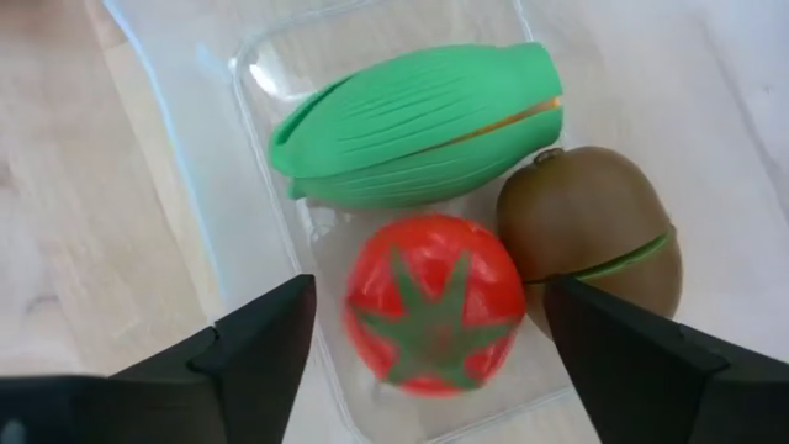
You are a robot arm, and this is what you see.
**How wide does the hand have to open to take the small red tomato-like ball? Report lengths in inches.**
I'd put it at 1.9 in.

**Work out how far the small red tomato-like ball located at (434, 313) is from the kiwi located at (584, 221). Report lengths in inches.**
Approximately 1.9 in.

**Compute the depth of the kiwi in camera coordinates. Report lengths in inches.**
It's roughly 4.3 in from the lens.

